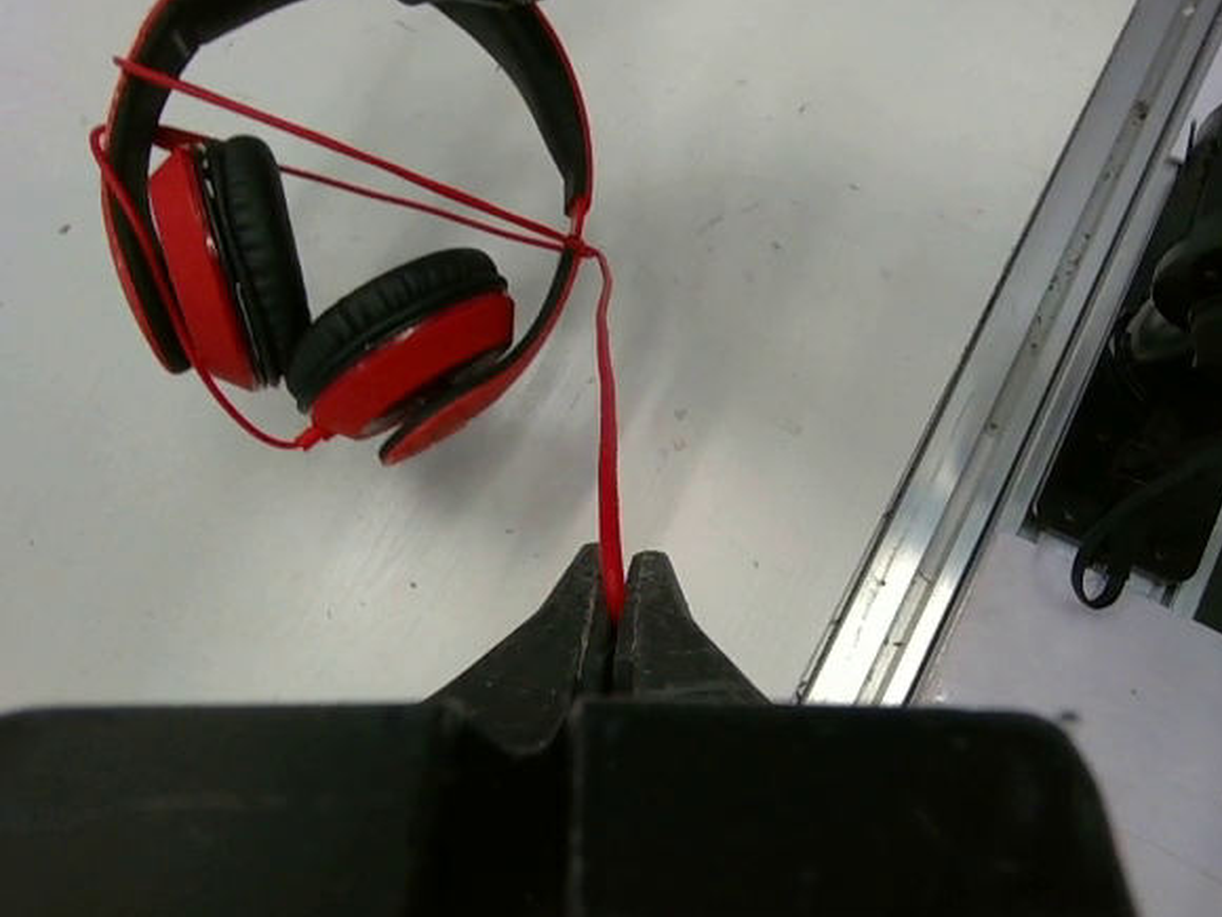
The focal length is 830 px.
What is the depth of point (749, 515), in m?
0.385
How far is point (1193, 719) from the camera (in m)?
0.340
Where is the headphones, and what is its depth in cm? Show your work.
Position in the image: (414, 353)
Edges: (109, 239), (591, 171)
Size in pixels = √((591 - 109)² + (239 - 171)²) = 487 px
True size ≈ 17.2 cm
Distance from the camera = focal length × true size / size in pixels = 830 × 17.2 / 487 = 29.3 cm
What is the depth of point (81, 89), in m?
0.500
